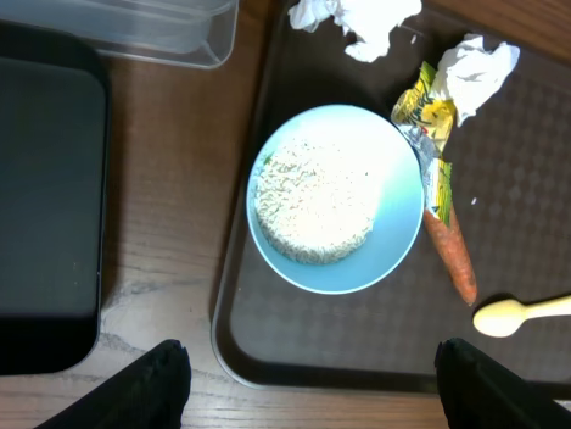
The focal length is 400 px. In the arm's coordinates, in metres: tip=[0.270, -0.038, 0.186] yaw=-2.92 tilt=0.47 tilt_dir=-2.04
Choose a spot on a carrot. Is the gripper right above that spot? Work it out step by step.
Carrot: at (446, 233)
Going straight down, the gripper lands at: (221, 242)
Gap right in the image ≈ 0.166 m
Gap up in the image ≈ 0.004 m
Image right, in the arm's axes = (cos(yaw), sin(yaw)) = (cos(-2.92), sin(-2.92)) = (-0.976, -0.220)
Image up, in the arm's axes = (-sin(yaw), cos(yaw)) = (0.220, -0.976)
Move = gap right · image right + gap up · image up = 0.166 · (-0.976, -0.220) + 0.004 · (0.220, -0.976) = (-0.161, -0.040) m
New position = tip + move = (0.270, -0.038) + (-0.161, -0.040) = (0.109, -0.078) m
Distance to move = √((-0.161)² + (-0.040)²) = 0.166 m
Lined up (within 0.02 m)? 0.166 ≥ 0.02, so no
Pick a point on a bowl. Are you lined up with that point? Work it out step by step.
Bowl: at (346, 122)
Going straight down, the gripper lands at: (221, 242)
Gap right in the image ≈ 0.077 m
Gap up in the image ≈ 0.081 m
Image right, in the arm's axes = (cos(yaw), sin(yaw)) = (cos(-2.92), sin(-2.92)) = (-0.976, -0.220)
Image up, in the arm's axes = (-sin(yaw), cos(yaw)) = (0.220, -0.976)
Move = gap right · image right + gap up · image up = 0.077 · (-0.976, -0.220) + 0.081 · (0.220, -0.976) = (-0.057, -0.096) m
New position = tip + move = (0.270, -0.038) + (-0.057, -0.096) = (0.213, -0.134) m
Distance to move = √((-0.057)² + (-0.096)²) = 0.112 m
Lined up (within 0.02 m)? 0.112 ≥ 0.02, so no
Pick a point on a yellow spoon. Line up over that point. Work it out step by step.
Yellow spoon: at (499, 317)
Going straight down, the gripper lands at: (221, 242)
Gap right in the image ≈ 0.238 m
Gap up in the image ≈ -0.075 m
Image right, in the arm's axes = (cos(yaw), sin(yaw)) = (cos(-2.92), sin(-2.92)) = (-0.976, -0.220)
Image up, in the arm's axes = (-sin(yaw), cos(yaw)) = (0.220, -0.976)
Move = gap right · image right + gap up · image up = 0.238 · (-0.976, -0.220) + (-0.075) · (0.220, -0.976) = (-0.249, 0.021) m
New position = tip + move = (0.270, -0.038) + (-0.249, 0.021) = (0.021, -0.017) m
Distance to move = √((-0.249)² + 0.021²) = 0.250 m
Lined up before moving (within 0.02 m)? 0.250 ≥ 0.02, so no
